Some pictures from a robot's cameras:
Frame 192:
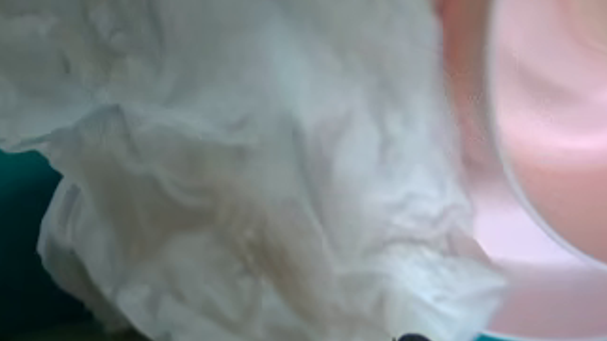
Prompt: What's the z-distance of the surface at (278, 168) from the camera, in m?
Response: I'd say 0.129 m.

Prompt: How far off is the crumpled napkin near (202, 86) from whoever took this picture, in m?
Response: Roughly 0.121 m from the viewpoint.

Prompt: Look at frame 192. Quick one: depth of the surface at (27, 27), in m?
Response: It's roughly 0.123 m from the lens.

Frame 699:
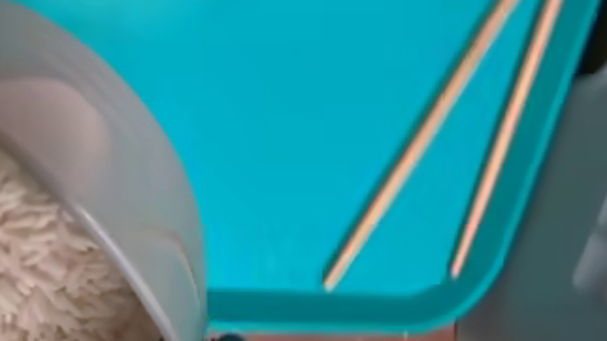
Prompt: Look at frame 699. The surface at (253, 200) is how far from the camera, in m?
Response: 0.287 m or so.

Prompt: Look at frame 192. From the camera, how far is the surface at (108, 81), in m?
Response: 0.123 m, roughly.

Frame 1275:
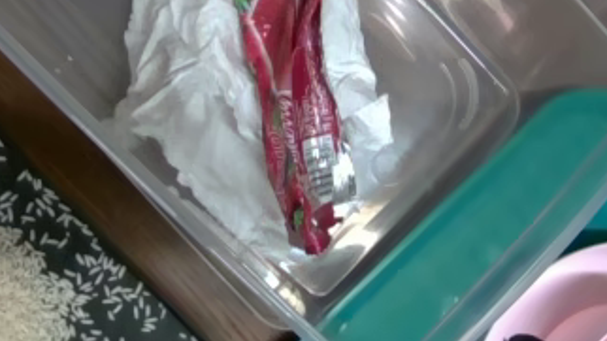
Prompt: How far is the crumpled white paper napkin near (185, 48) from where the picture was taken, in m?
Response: Estimated at 0.268 m.

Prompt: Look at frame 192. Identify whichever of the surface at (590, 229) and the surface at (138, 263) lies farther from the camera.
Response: The surface at (590, 229), by depth.

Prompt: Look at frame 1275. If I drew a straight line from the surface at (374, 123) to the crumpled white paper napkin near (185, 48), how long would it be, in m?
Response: My estimate is 0.099 m.

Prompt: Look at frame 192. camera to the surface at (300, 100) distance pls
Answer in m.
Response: Its depth is about 0.126 m.

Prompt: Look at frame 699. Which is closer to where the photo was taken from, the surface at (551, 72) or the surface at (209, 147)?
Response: The surface at (209, 147), I think.

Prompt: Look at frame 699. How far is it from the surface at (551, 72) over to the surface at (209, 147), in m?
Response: Around 0.183 m, point to point.

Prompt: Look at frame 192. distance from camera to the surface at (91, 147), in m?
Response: About 0.128 m.

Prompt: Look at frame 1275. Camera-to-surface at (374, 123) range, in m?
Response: I'd say 0.306 m.

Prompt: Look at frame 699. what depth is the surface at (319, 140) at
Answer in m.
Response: About 0.292 m.

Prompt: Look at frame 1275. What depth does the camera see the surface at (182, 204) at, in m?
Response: The camera is 0.279 m from the surface at (182, 204).

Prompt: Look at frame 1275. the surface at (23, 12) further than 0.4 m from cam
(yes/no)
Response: no

